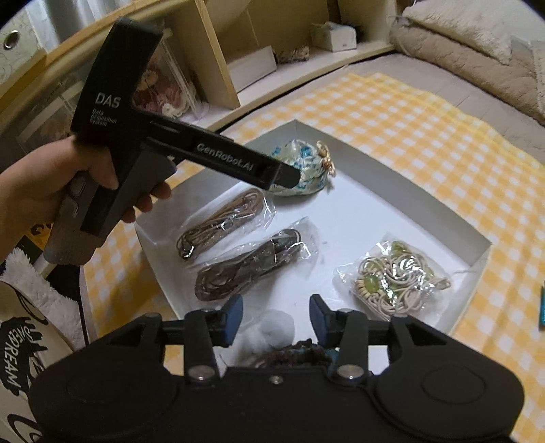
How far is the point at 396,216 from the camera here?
0.284 metres

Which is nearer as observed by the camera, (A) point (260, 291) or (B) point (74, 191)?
(B) point (74, 191)

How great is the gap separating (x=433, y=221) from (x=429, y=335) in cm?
22.7

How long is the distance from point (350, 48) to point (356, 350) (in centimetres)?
83.7

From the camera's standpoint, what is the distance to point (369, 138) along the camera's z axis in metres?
0.378

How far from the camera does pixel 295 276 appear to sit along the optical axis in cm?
26.2

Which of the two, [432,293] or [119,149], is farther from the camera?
[432,293]

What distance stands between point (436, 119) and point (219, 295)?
490 mm

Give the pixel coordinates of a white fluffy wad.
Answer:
[274, 326]

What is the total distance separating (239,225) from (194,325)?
22.5 centimetres

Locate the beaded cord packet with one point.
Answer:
(391, 279)

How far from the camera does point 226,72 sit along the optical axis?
39.0cm

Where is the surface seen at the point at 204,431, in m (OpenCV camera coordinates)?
(-0.014, 0.038, 0.037)

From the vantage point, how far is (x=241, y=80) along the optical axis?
19.70 inches

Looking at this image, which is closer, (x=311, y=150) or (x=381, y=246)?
(x=381, y=246)

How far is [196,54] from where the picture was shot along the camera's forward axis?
1.267 feet

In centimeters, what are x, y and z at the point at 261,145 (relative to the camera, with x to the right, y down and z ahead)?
(-2.4, -12.9, 34.1)

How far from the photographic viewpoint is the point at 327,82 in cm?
51.0

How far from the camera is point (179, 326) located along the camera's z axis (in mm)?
86
